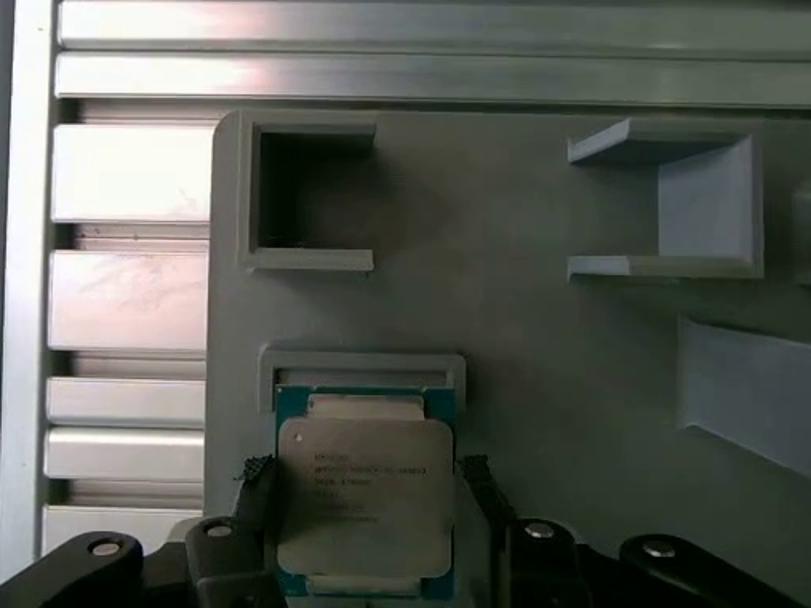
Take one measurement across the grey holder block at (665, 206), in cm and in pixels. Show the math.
True size ≈ 3.7 cm
Edges: (665, 122), (665, 276)
Size in the image = 276 - 122 = 154 px
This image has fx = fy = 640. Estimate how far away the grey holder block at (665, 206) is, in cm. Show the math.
Distance from the camera = focal length * true size / size in the image = 640 * 3.7 / 154 = 15.4 cm
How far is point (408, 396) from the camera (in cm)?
15.9
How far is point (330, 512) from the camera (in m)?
0.15
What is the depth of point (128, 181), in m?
0.20
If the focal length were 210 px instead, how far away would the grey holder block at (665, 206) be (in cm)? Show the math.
Distance from the camera = focal length * true size / size in the image = 210 * 3.7 / 154 = 5.0 cm
